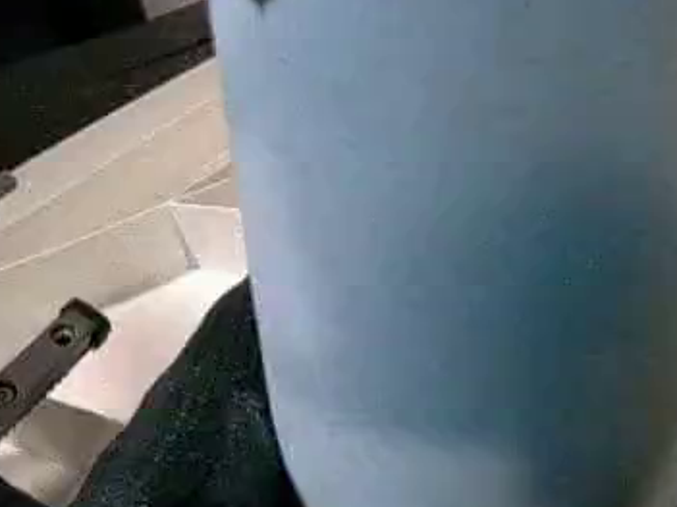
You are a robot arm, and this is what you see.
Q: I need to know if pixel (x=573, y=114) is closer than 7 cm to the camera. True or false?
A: true
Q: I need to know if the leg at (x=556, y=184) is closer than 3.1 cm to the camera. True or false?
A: false
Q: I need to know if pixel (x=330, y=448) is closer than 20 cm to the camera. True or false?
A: true
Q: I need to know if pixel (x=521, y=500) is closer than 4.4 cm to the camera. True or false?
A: false
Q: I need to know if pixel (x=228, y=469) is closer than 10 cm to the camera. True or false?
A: true
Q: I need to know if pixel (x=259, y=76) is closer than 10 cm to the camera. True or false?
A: true
